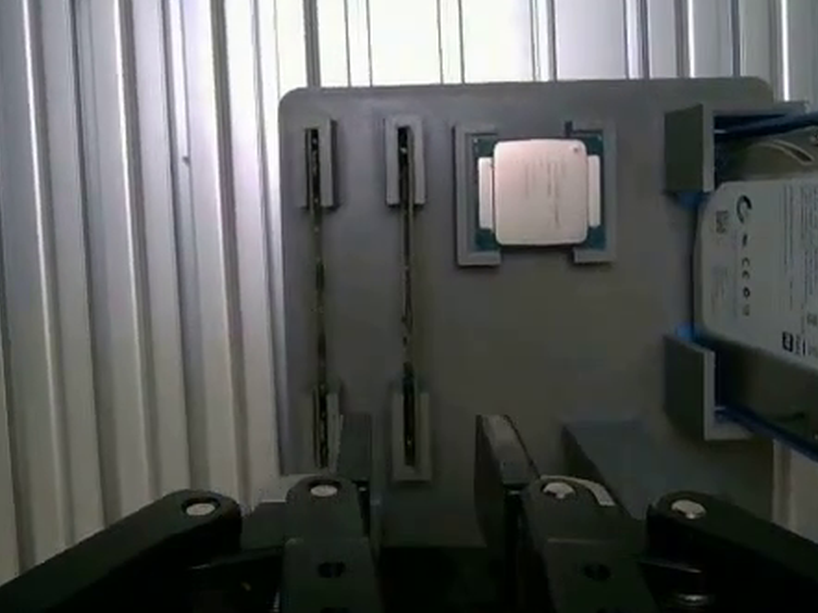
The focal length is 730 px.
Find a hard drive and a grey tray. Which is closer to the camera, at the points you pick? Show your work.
Hard drive: pixel (813, 269), depth ≈ 22.1 cm
Grey tray: pixel (554, 371), depth ≈ 30.9 cm
Comparison: 22.1 < 30.9
Closer to the camera: hard drive
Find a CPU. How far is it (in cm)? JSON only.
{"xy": [539, 189], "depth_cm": 29.3}
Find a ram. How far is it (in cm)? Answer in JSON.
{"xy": [408, 276], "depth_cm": 30.6}
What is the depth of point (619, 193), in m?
0.305
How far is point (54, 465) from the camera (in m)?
0.321
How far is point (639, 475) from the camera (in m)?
0.248
